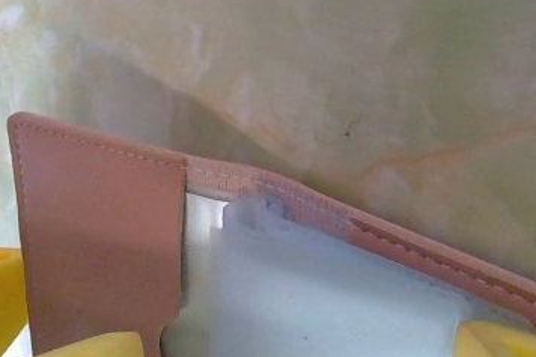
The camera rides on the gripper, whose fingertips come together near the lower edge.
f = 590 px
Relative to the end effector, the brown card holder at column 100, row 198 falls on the left.
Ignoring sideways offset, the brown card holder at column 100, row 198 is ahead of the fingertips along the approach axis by 5.5 cm.
